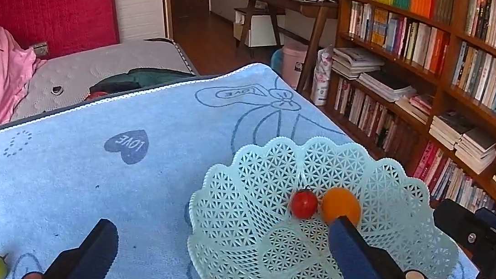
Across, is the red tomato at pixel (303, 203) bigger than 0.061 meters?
Nope.
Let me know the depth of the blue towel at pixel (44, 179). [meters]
That's 0.30 meters.
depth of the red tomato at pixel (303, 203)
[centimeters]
It's about 25 centimeters away.
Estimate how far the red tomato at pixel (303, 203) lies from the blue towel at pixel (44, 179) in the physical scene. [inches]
Roughly 12 inches.
